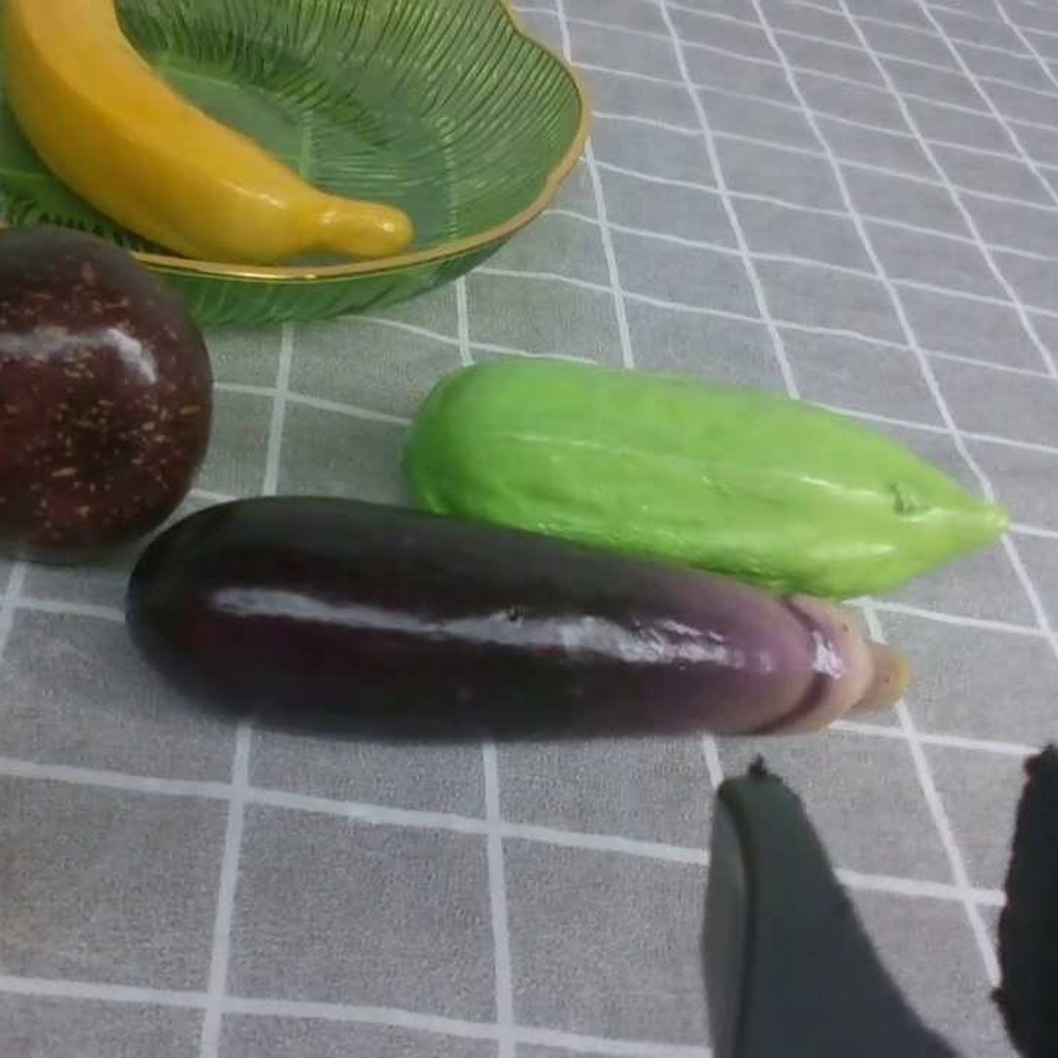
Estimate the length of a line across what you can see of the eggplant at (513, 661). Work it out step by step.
True size ~ 4.0 cm
Edges: (506, 739), (527, 533)
Size in pixels = sqrt((527 - 506)**2 + (739 - 533)**2) = 207 px
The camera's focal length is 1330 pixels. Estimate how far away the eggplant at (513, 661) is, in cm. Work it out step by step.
Distance = focal length * true size / size in pixels = 1330 * 4.0 / 207 = 25.7 cm
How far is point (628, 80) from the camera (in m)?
0.506
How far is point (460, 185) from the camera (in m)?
0.405
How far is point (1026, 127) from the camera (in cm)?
55.1
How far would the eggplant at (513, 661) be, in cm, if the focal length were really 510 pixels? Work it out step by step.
Distance = focal length * true size / size in pixels = 510 * 4.0 / 207 = 9.9 cm
